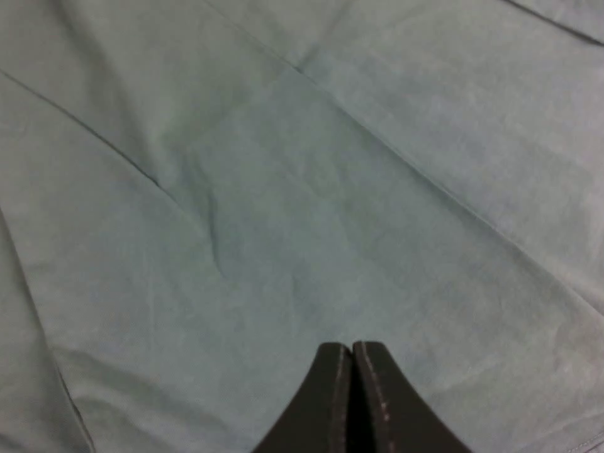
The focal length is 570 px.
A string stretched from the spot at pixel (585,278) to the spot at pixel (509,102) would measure 103 mm.
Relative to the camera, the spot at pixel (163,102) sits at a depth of 314 mm.
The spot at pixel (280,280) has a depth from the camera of 272 mm.
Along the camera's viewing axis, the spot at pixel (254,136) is 304 mm out.
